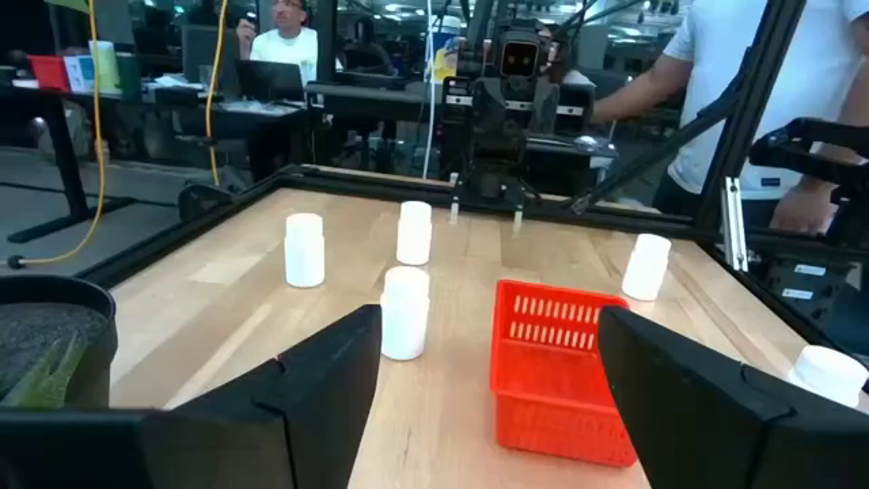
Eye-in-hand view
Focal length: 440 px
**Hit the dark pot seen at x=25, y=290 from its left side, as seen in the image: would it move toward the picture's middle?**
yes

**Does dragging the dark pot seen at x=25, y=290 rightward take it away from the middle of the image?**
no

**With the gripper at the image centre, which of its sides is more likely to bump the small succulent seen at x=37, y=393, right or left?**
left

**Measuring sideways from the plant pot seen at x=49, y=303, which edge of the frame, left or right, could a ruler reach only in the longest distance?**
right

